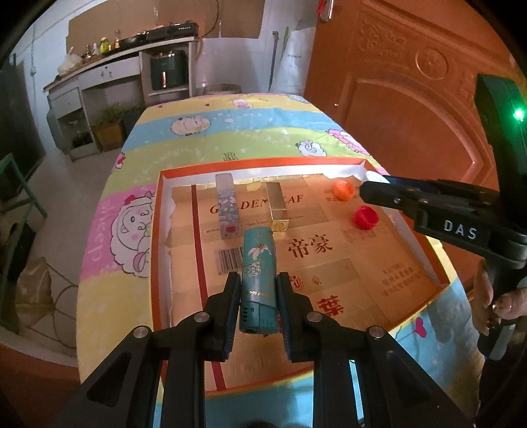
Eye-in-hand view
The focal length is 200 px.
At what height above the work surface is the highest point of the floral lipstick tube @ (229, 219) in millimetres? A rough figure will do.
21 mm
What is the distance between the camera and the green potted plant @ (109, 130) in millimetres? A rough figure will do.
1072 mm
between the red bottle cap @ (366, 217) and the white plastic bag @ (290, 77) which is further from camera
the white plastic bag
